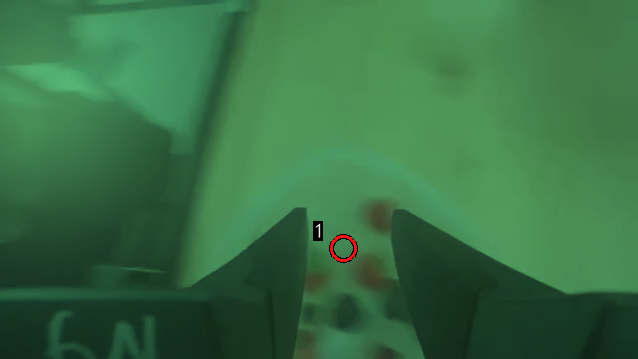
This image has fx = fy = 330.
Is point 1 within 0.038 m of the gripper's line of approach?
no

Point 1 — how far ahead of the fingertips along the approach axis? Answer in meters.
0.122

